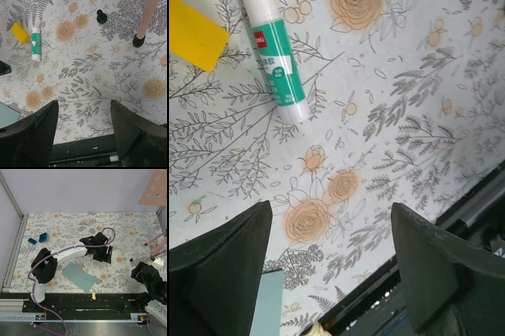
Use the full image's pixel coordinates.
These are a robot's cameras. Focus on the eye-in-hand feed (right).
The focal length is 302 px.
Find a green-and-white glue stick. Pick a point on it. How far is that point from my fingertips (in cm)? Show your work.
Where the fingertips would meet: at (329, 209), depth ~ 14.9 cm
Green-and-white glue stick: at (277, 59), depth ~ 17.3 cm
Forward = object depth - fingertip depth = 17.3 - 14.9 = 2.4 cm
Right of the fingertips ~ -3.0 cm
Down from the fingertips ~ -8.3 cm
Distance = sqrt(forward**2 + right**2 + down**2) = sqrt(2.4**2 + (-3.0)**2 + (-8.3)**2) = 9.1 cm
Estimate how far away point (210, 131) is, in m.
0.19
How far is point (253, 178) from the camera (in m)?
0.21
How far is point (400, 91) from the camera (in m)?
0.24
